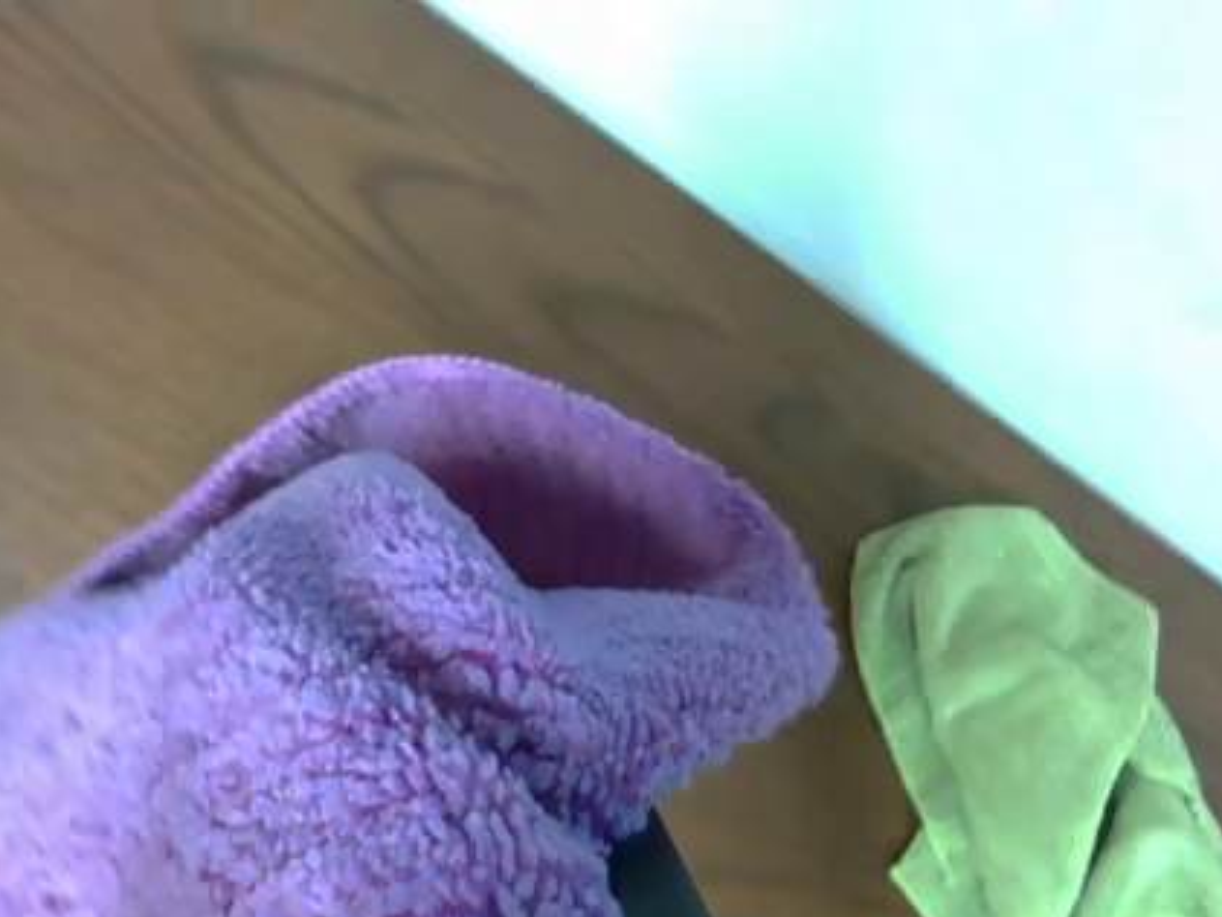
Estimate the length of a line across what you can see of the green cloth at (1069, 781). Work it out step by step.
True span: about 15.7 cm
Edges: (918, 837), (1182, 741)
Span in pixels = sqrt((1182 - 918)^2 + (837 - 741)^2) = 281 px
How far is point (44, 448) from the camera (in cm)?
38.9
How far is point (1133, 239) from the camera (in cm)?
46.3
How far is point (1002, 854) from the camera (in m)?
0.48
